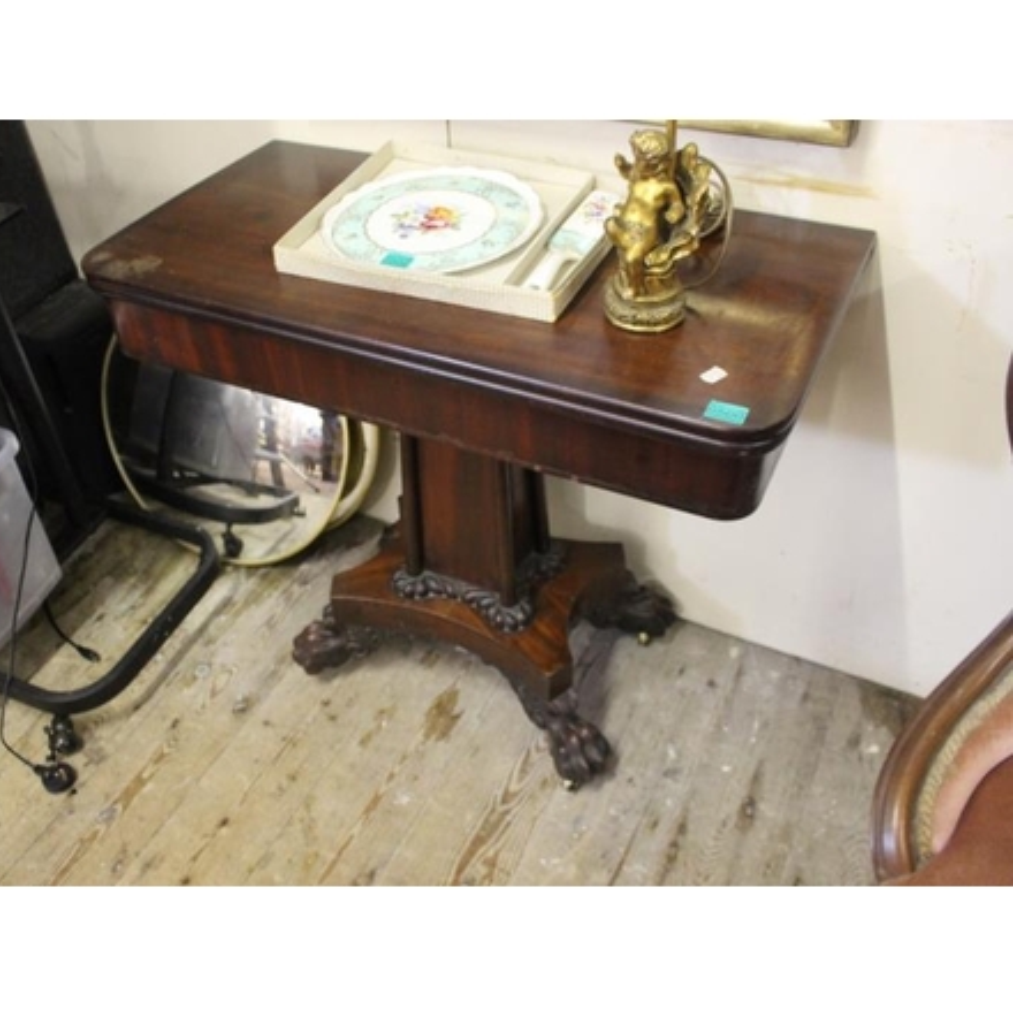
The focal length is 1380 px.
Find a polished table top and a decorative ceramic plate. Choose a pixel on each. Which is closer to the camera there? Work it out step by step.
Polished table top: at (491, 355), depth ≈ 144.8 cm
Decorative ceramic plate: at (433, 219), depth ≈ 161.5 cm
Depths: 144.8 < 161.5
Closer to the camera: polished table top
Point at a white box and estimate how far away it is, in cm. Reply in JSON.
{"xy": [454, 286], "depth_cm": 151.2}
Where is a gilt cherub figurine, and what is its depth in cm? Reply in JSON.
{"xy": [659, 229], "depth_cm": 140.4}
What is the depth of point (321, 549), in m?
2.32
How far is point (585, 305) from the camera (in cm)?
151.1
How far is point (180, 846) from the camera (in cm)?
187.2
